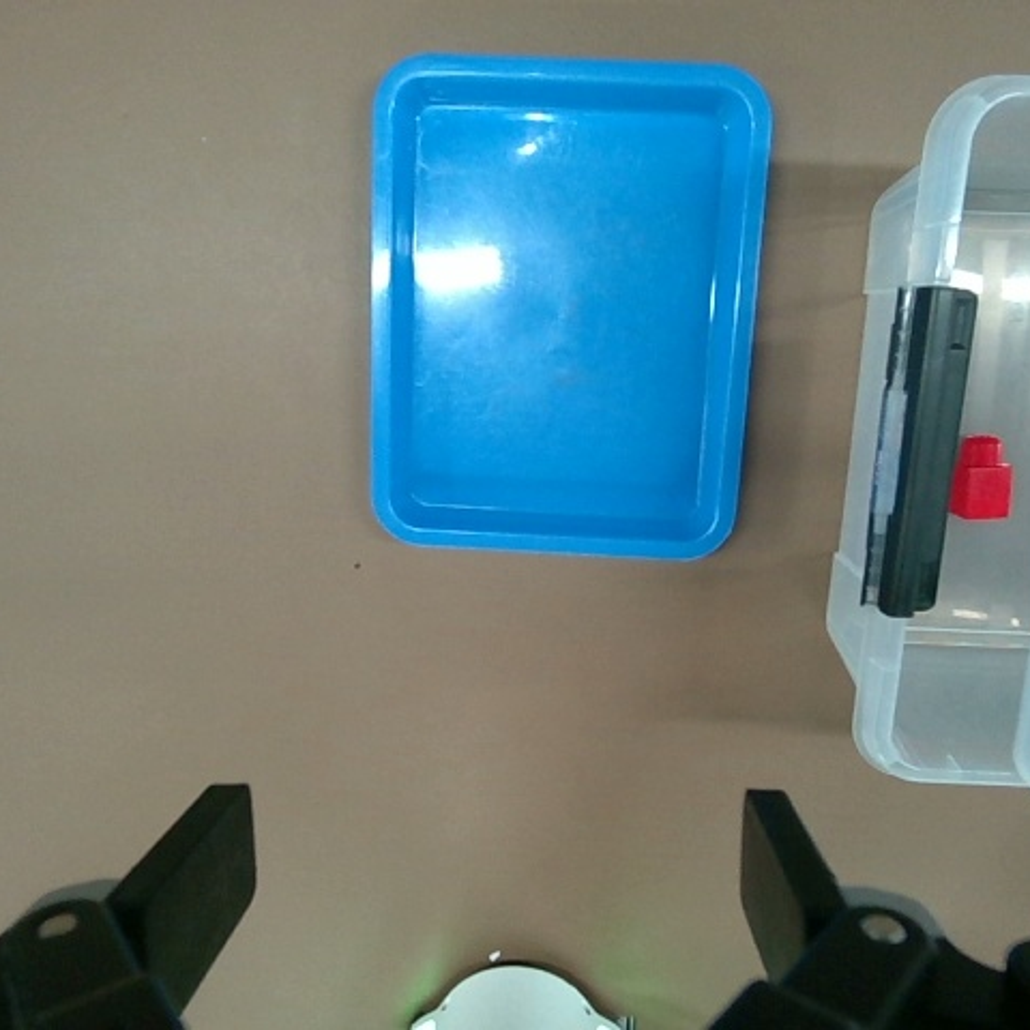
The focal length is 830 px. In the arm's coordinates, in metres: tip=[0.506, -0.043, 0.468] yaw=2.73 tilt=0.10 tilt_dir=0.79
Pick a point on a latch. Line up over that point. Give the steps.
Latch: pixel (921, 449)
Spot straight below the gripper: (558, 494)
Offset right in the picture ≈ 0.197 m
Offset up in the picture ≈ 0.047 m
Picture right, in the arm's axes = (cos(yaw), sin(yaw)) = (cos(2.73), sin(2.73)) = (-0.916, 0.400)
Picture up, in the arm's axes = (-sin(yaw), cos(yaw)) = (-0.400, -0.916)
Move = offset right × picture right + offset up × picture up = 0.197 × (-0.916, 0.400) + 0.047 × (-0.400, -0.916) = (-0.199, 0.036) m
Goal = tip + move = (0.506, -0.043) + (-0.199, 0.036) = (0.307, -0.007) m
Distance to move = √((-0.199)² + 0.036²) = 0.202 m
Lined up to begin with (within 0.02 m)? 0.202 ≥ 0.02, so no
